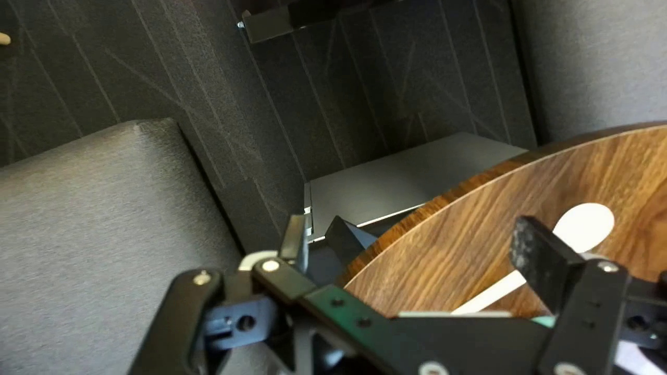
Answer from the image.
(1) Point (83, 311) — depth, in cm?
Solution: 102.1 centimeters
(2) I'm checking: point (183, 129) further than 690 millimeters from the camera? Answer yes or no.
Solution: yes
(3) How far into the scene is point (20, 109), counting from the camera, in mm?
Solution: 1306 millimeters
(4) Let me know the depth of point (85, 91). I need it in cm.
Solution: 130.0 centimeters
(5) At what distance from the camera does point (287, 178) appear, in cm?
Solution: 145.2 centimeters
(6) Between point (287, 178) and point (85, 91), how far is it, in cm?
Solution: 74.4 centimeters
